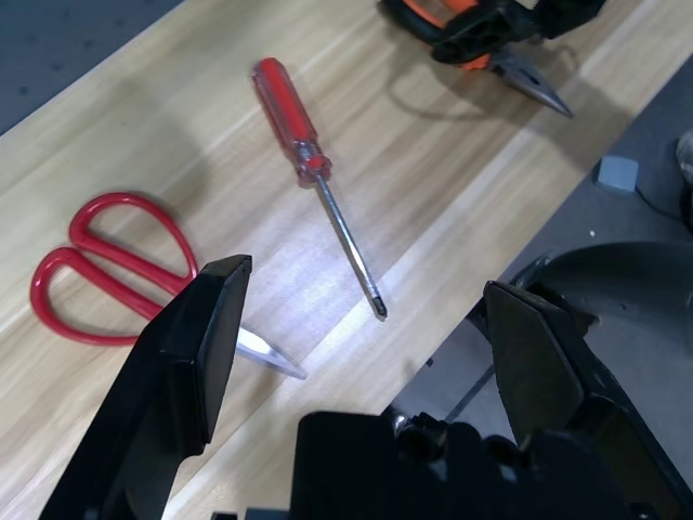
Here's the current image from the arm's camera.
If I drew a straight line from point <99, 325> to point <171, 374>, how long would it be? I need it in centimeters. 20.2cm
Point <99, 325> or point <102, 466>: which one is farther away from the camera? point <99, 325>
What is the direct line distance between point <200, 238> and point <102, 466>? I need it in centimeters. 21.2cm
whats closer to the camera point <200, 238> or point <171, 374> point <171, 374>
